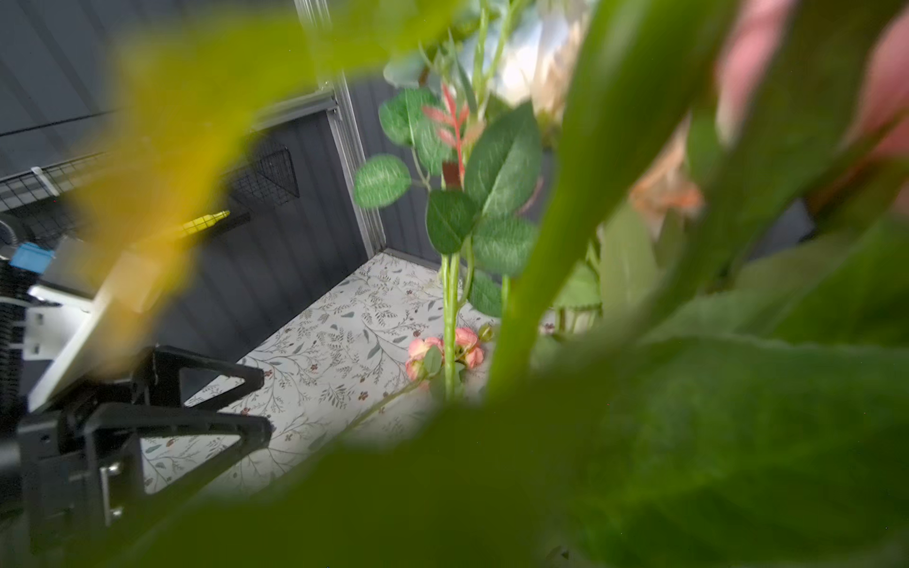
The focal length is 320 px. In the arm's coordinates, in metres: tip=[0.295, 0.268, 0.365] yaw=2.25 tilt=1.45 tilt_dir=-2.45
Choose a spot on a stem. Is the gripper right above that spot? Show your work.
Stem: pixel (468, 280)
Going straight down, the gripper lands: below the image
Error right in the image: about 0.014 m
Error up in the image: about 0.100 m
Image right, in the arm's axes = (cos(yaw), sin(yaw)) = (cos(2.25), sin(2.25)) = (-0.628, 0.778)
Image up, in the arm's axes = (-sin(yaw), cos(yaw)) = (-0.778, -0.628)
Move = error right * image right + error up * image up = 0.014 * (-0.628, 0.778) + 0.100 * (-0.778, -0.628) = (-0.087, -0.052) m
Target = tip + move = (0.295, 0.268) + (-0.087, -0.052) = (0.208, 0.216) m
Distance to move = sqrt((-0.087)^2 + (-0.052)^2) = 0.101 m
Lined up (within 0.02 m)? 0.101 >= 0.02, so no
